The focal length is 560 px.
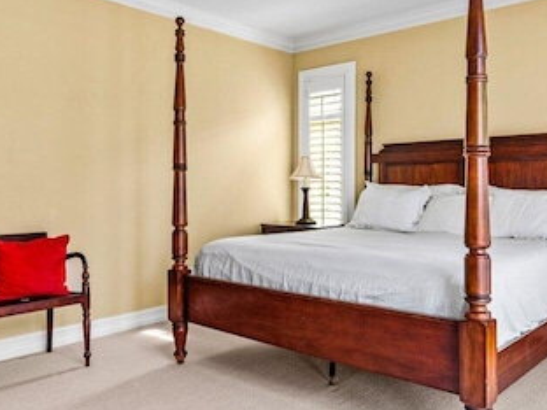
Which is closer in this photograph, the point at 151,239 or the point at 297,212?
the point at 151,239

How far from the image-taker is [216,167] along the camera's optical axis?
526cm

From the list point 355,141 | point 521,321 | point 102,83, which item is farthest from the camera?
point 355,141

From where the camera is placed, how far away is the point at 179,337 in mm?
3679

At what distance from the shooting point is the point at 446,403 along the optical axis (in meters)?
2.84

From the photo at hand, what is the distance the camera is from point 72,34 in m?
4.28

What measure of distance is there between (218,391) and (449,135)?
2912mm

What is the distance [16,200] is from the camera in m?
3.98

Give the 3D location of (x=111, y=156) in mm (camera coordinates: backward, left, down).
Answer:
(-4490, 1245, -367)

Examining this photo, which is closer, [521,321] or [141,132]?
[521,321]

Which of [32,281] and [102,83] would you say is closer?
[32,281]

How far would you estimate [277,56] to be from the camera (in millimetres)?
5867

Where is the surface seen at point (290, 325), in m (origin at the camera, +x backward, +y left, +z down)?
(-3.00, -0.09, 0.65)

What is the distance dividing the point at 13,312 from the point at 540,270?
2.96 meters

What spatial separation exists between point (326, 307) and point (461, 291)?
0.73m

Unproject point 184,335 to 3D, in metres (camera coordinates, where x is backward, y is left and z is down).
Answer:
(-3.68, 0.57, 0.85)

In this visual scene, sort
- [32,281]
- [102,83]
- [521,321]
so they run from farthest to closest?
[102,83]
[32,281]
[521,321]

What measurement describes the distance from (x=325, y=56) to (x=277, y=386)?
3604mm

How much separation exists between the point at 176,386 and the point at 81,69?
246 cm

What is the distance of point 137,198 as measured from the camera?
466 centimetres

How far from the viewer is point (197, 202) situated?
512 cm

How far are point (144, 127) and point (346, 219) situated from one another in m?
2.07

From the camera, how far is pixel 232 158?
5.40 m
